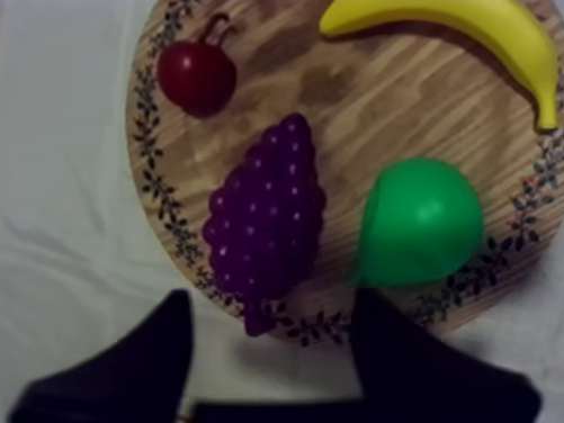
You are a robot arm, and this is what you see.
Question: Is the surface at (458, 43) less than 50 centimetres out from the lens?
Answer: Yep

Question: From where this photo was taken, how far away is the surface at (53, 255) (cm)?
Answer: Somewhere near 39.5 centimetres.

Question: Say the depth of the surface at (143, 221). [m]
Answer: The camera is 0.349 metres from the surface at (143, 221).

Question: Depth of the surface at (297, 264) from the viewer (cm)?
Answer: Around 26.3 centimetres.

